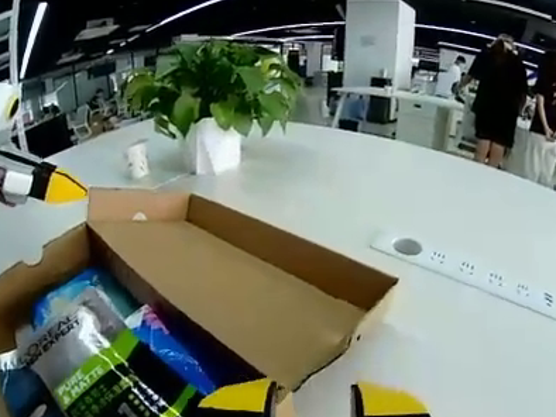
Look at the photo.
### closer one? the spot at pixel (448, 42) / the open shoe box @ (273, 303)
The open shoe box @ (273, 303)

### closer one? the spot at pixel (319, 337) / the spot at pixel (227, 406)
The spot at pixel (227, 406)

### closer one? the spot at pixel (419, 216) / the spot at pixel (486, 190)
The spot at pixel (419, 216)

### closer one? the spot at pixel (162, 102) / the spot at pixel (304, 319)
The spot at pixel (304, 319)

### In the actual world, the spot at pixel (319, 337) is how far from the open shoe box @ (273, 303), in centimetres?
5.1 cm

